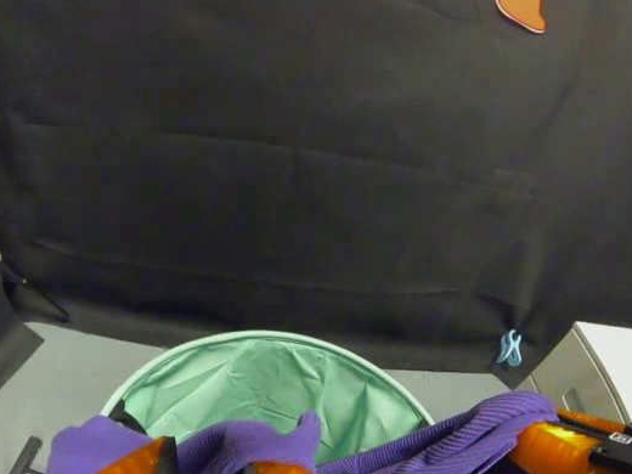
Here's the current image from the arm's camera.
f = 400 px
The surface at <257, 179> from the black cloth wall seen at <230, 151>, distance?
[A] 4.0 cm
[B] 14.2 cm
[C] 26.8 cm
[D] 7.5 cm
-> D
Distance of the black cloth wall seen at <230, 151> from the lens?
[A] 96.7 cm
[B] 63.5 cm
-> B
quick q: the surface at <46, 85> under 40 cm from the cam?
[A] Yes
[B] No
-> B
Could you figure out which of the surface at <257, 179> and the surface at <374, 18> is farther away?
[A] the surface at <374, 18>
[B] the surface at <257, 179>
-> B
